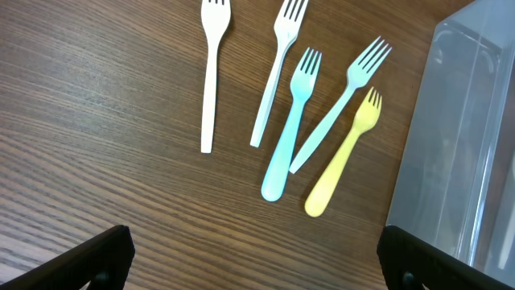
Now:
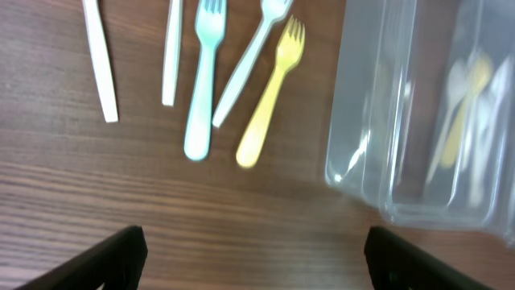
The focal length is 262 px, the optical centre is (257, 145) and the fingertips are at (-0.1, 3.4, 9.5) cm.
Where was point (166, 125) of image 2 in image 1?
[250, 163]
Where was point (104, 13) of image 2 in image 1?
[219, 61]
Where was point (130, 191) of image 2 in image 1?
[206, 218]
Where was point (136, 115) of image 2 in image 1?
[226, 150]
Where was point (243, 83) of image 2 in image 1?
[322, 138]
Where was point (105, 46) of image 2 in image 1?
[215, 89]
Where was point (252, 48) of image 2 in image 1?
[335, 109]
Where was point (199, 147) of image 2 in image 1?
[275, 191]
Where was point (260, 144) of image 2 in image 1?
[329, 197]
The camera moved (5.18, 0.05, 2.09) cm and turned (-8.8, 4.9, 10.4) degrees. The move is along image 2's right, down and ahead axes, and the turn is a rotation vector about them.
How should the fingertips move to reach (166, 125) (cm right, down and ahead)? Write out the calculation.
Match in image 1: (250, 163)
Lens distortion: small
Without the rotation = (250, 163) rotated by (8.8, -4.9, -10.4) degrees = (227, 126)
Disparity in x = 227 − 166 = 61 px
Pixels from centre = 227 − 257 = -30 px
Depth = (focal length × move right − pixels from centre × move ahead) / disparity = (262 × 5.18 − (-30) × 2.09) / 61 = (1357.16 − (-62.7)) / 61 = 1419.86 / 61 = 23.3 cm
Right of the camera = (x − centre x) × depth / focal length = (166 − 257) × 23.3 / 262 = -8.1 cm
Down from the camera = (y − centre y) × depth / focal length = (125 − 145) × 23.3 / 262 = -1.8 cm
Offset = (right, down, depth) − fingertips = (-8.1, -1.8, 23.3) − (-0.1, 3.4, 9.5) = (-8.0, -5.2, 13.8) cm
Between the fingers? no
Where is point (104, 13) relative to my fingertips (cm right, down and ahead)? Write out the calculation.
Match in image 1: (219, 61)
Lens distortion: small
Without the rotation = (219, 61) rotated by (8.8, -4.9, -10.4) degrees = (173, 23)
Disparity in x = 173 − 104 = 69 px
Pixels from centre = 173 − 257 = -84 px
Depth = (focal length × move right − pixels from centre × move ahead) / disparity = (262 × 5.18 − (-84) × 2.09) / 69 = (1357.16 − (-175.56)) / 69 = 1532.72 / 69 = 22.2 cm
Right of the camera ≈ -13.1 cm
Down from the camera ≈ -11.3 cm
Offset = (right, down, depth) − fingertips = (-13.1, -11.3, 22.2) − (-0.1, 3.4, 9.5) = (-13.0, -14.7, 12.7) cm
Between the fingers? no
